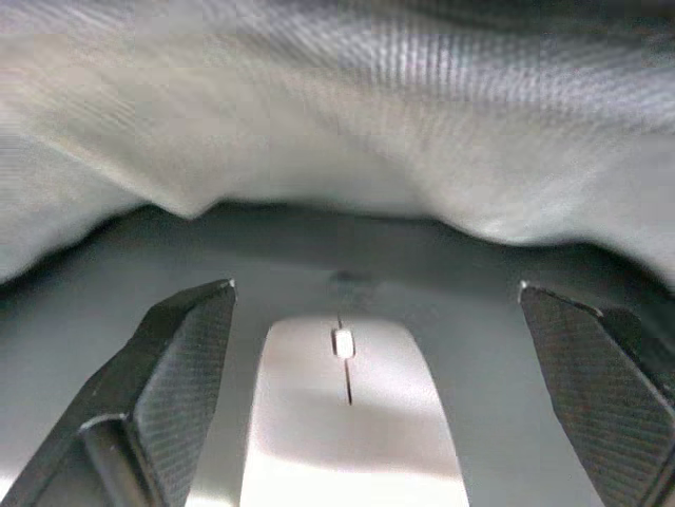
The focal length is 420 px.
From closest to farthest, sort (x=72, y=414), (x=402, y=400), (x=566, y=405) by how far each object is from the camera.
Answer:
(x=72, y=414), (x=566, y=405), (x=402, y=400)

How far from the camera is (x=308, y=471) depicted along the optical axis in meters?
0.095

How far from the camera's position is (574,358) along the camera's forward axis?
80 mm

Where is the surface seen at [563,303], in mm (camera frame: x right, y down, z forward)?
(47, 11, 85)

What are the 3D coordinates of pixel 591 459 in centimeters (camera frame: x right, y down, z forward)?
(4.7, 3.9, 7.5)

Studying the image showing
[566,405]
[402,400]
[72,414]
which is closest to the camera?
[72,414]

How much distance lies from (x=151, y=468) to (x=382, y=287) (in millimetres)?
134

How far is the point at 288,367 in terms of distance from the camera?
0.123 metres

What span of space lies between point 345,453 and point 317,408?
15 mm

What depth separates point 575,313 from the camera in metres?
0.081

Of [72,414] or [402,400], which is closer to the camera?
[72,414]

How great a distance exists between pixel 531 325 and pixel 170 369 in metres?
0.081

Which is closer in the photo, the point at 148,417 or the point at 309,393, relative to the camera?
the point at 148,417

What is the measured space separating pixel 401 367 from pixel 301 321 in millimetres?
36

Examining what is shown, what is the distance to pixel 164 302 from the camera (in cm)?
7.9

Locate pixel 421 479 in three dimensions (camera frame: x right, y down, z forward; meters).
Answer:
(0.019, 0.052, 0.094)

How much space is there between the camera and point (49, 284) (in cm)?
17.0

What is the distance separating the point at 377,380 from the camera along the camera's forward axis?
120 millimetres

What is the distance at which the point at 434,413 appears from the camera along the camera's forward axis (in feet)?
0.366

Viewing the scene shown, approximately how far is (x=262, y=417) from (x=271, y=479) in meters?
0.017

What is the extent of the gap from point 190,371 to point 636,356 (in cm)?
7.4

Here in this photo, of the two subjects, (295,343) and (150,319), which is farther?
(295,343)

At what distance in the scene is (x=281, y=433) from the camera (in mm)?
103
